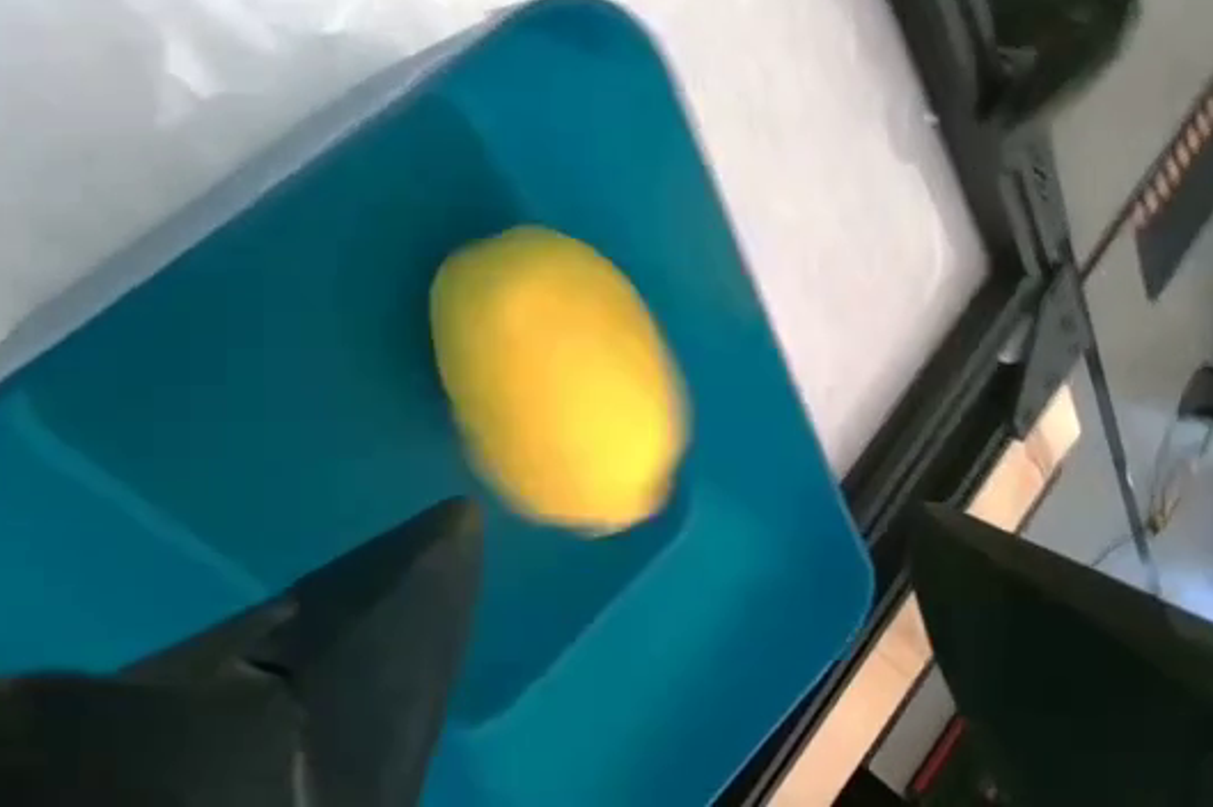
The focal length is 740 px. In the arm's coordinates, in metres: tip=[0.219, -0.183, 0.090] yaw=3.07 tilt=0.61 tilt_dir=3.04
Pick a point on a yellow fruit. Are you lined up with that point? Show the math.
Yellow fruit: at (562, 416)
Going straight down, the gripper lands at: (559, 424)
Gap right in the picture ≈ 0.001 m
Gap up in the picture ≈ 0.001 m
Picture right, in the arm's axes = (cos(yaw), sin(yaw)) = (cos(3.07), sin(3.07)) = (-0.997, 0.072)
Picture up, in the arm's axes = (-sin(yaw), cos(yaw)) = (-0.072, -0.997)
Move = gap right × picture right + gap up × picture up = 0.001 × (-0.997, 0.072) + 0.001 × (-0.072, -0.997) = (-0.001, -0.001) m
New position = tip + move = (0.219, -0.183) + (-0.001, -0.001) = (0.218, -0.184) m
Length of the move = √((-0.001)² + (-0.001)²) = 0.001 m
Lined up (within 0.02 m)? 0.001 < 0.02, so yes
